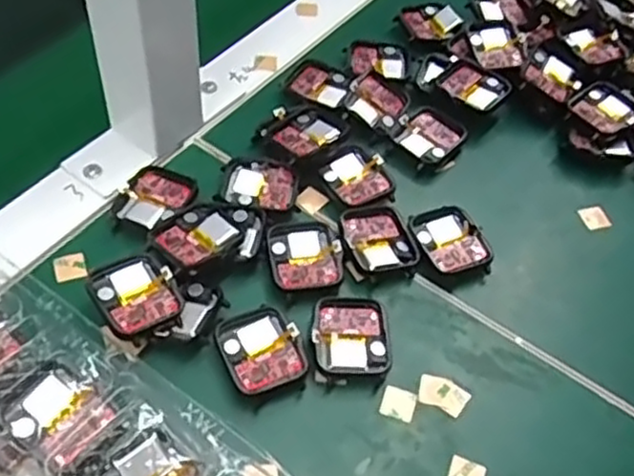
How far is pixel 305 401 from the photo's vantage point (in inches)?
13.49

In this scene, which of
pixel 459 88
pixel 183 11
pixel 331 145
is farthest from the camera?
pixel 459 88

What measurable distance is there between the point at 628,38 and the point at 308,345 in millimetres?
322

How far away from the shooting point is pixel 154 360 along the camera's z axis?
0.341m

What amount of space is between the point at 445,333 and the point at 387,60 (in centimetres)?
20.6

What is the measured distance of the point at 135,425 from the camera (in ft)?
0.955

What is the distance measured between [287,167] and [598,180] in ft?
0.622

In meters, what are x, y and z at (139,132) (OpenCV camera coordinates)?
(-0.102, -0.061, 0.415)

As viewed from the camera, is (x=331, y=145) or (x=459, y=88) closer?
(x=331, y=145)

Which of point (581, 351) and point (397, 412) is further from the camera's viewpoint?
point (581, 351)

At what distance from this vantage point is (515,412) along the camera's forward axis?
1.140ft

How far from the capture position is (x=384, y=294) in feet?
1.248

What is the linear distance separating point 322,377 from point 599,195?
20.9 cm

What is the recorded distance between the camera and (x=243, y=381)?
0.338 meters

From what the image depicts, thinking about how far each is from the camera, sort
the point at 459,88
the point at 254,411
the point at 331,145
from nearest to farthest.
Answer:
the point at 254,411 < the point at 331,145 < the point at 459,88

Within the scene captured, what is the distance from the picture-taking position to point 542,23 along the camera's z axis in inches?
20.29

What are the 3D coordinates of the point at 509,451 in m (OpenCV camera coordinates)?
(0.089, 0.098, 0.334)

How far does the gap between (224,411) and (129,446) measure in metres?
0.060

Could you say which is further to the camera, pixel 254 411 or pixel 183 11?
pixel 183 11

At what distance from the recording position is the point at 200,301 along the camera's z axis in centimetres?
35.8

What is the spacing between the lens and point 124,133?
0.426 metres

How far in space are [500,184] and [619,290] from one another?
3.65 inches

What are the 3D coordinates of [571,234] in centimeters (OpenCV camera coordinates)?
(14.8, -0.2, 42.3)
